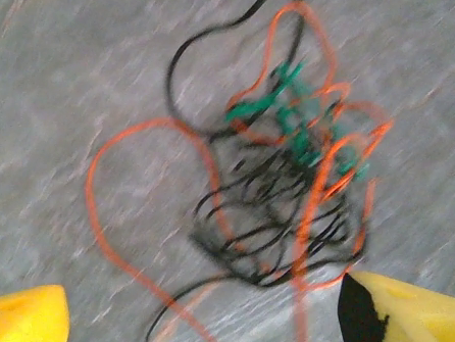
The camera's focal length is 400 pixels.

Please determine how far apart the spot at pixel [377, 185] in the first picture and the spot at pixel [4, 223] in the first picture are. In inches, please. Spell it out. Eight inches
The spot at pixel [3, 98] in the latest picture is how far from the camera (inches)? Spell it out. Seven inches
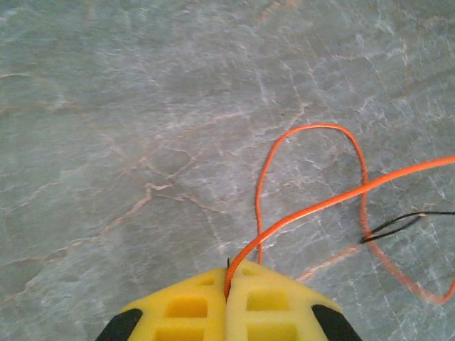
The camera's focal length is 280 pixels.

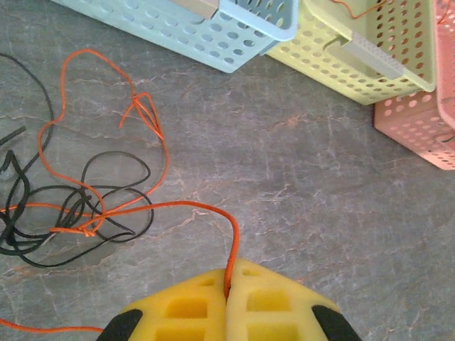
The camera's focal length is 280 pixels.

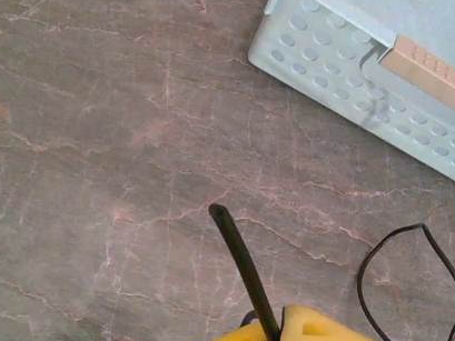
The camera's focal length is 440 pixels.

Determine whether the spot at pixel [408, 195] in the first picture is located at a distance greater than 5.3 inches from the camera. Yes
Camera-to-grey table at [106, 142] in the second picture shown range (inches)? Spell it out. Six inches
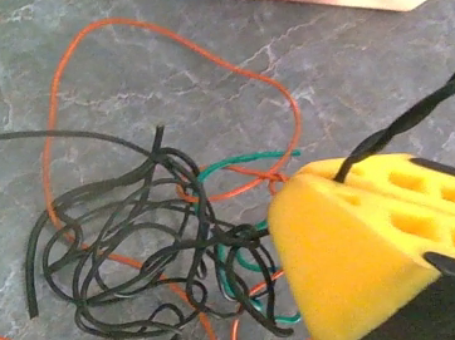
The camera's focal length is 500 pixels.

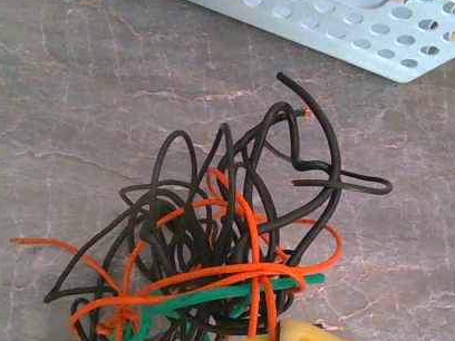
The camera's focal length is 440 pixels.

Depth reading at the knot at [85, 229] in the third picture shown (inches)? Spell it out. Eight inches
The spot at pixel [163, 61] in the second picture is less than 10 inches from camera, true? Yes
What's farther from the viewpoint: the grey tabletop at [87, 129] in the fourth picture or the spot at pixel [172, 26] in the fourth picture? The spot at pixel [172, 26] in the fourth picture
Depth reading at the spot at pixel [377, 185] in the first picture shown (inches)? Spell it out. Nine inches
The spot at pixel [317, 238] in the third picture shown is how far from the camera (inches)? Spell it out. Twelve inches
